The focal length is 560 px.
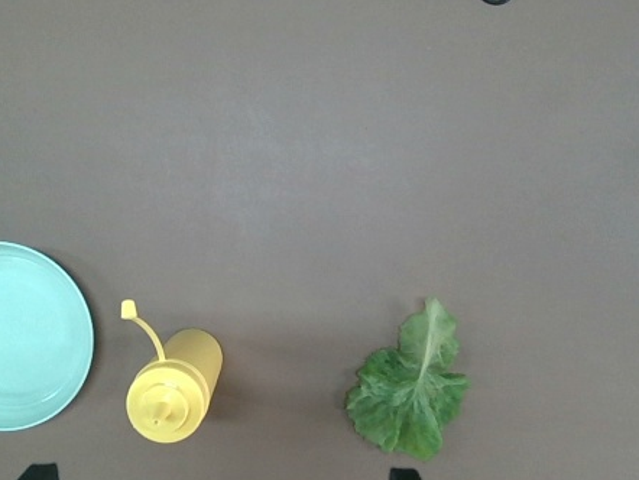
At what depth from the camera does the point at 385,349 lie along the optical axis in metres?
0.60

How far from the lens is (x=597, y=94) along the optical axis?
1.996ft

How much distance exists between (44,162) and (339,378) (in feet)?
1.26

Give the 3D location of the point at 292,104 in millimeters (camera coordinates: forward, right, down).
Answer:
(584, -29, -138)

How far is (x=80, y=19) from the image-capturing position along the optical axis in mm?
565

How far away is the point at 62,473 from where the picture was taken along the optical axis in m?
0.57

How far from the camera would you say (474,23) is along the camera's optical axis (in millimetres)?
597

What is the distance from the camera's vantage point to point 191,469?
582 mm

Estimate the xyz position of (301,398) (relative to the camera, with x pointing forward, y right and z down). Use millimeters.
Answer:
(590, -20, 170)

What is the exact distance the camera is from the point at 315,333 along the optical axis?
0.59 metres

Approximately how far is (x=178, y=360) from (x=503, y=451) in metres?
0.38

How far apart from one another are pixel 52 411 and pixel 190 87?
365 millimetres

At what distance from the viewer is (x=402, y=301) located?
59.7cm

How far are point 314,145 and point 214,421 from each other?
31.1 centimetres

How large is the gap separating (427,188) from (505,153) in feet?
0.29

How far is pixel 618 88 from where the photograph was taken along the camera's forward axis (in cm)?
61.0

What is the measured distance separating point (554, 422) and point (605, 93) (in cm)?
34.8

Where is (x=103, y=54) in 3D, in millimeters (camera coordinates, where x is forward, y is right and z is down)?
(568, -222, -191)
